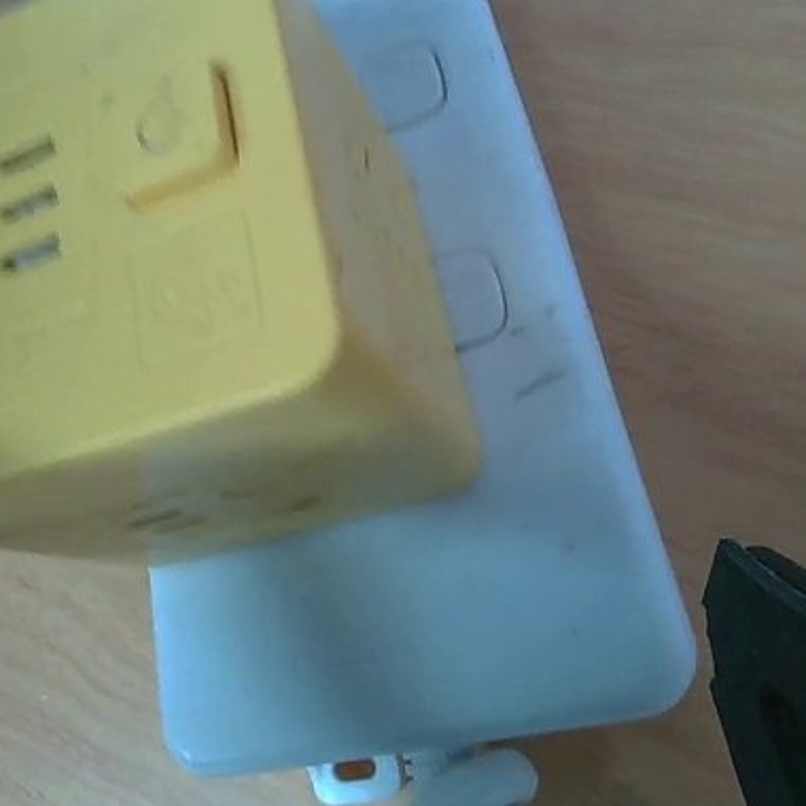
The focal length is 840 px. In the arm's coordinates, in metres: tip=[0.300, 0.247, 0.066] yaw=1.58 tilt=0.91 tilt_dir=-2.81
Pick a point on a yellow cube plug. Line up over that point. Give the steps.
Yellow cube plug: pixel (145, 329)
Where the gripper would land: (391, 606)
Error right in the picture ≈ -0.004 m
Error up in the picture ≈ 0.022 m
Picture right, in the arm's axes = (cos(yaw), sin(yaw)) = (cos(1.58), sin(1.58)) = (-0.009, 1.000)
Picture up, in the arm's axes = (-sin(yaw), cos(yaw)) = (-1.000, -0.009)
Move = error right · picture right + error up · picture up = -0.004 · (-0.009, 1.000) + 0.022 · (-1.000, -0.009) = (-0.022, -0.004) m
New position = tip + move = (0.300, 0.247) + (-0.022, -0.004) = (0.278, 0.243) m
Length of the move = √((-0.022)² + (-0.004)²) = 0.022 m
Lined up before the move (within 0.02 m)? 0.022 ≥ 0.02, so no
